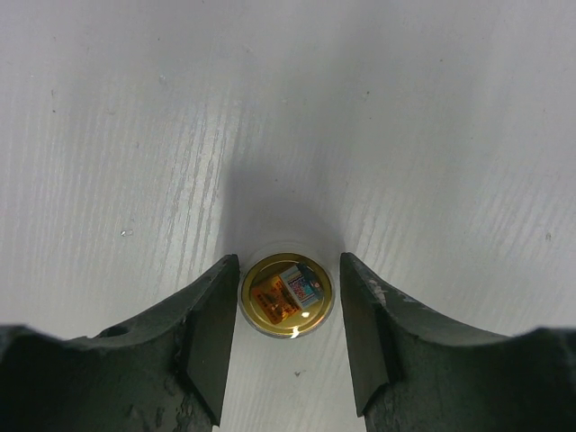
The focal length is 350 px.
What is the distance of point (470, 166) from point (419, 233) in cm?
3.5

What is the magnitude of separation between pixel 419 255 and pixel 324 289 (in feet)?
0.15

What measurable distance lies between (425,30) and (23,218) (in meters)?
0.18

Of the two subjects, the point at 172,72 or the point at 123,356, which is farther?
the point at 172,72

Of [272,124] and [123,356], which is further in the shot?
[272,124]

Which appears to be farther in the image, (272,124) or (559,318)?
(559,318)

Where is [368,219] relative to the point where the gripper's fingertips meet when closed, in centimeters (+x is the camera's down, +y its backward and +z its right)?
(-1.8, -0.2, 3.5)

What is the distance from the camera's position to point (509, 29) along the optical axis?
0.14 m

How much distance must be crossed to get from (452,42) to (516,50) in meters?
0.03

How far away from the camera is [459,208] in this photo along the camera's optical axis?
0.15 metres

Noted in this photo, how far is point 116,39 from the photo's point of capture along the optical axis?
0.432ft

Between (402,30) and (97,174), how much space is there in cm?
13.4

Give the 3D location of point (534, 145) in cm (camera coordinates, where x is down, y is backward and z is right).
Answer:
(-2.9, -14.6, 10.1)

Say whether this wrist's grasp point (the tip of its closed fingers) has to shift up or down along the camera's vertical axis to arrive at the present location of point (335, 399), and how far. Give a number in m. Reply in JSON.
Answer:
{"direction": "down", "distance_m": 0.071}

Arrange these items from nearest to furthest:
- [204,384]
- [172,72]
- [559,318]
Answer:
[204,384]
[172,72]
[559,318]

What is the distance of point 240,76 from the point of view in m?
0.14

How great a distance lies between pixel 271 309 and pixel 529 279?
0.12 metres

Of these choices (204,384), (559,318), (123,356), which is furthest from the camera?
(559,318)

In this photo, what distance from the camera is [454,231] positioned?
6.04 inches

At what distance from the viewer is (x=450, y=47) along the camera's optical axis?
0.14 metres

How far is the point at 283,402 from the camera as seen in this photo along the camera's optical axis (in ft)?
0.56

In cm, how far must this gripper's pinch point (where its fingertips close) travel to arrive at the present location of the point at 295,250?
0.6

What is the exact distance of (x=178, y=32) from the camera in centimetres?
13.2

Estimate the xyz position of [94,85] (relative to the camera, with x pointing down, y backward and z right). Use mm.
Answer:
(-50, -135, -77)

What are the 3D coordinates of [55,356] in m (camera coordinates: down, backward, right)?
(0.016, -0.039, -0.027)

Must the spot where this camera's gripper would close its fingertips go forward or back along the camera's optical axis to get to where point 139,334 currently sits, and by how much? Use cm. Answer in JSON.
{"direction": "back", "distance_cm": 7.9}

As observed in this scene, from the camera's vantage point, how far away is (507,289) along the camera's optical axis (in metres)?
0.16
